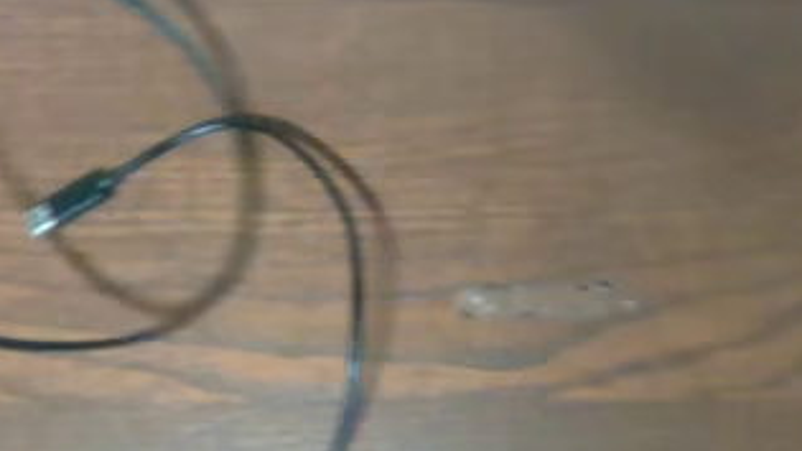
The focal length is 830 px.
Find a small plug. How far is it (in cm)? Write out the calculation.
Position in the image: (85, 194)
Endpoints: (28, 229), (112, 176)
Apparent span = sqrt((112 - 28)^2 + (229 - 176)^2) = 99 px
True span: about 4.7 cm
Distance from the camera = focal length * true span / apparent span = 830 * 4.7 / 99 = 39.4 cm
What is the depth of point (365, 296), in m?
0.385
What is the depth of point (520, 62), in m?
0.395
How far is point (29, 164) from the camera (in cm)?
39.7
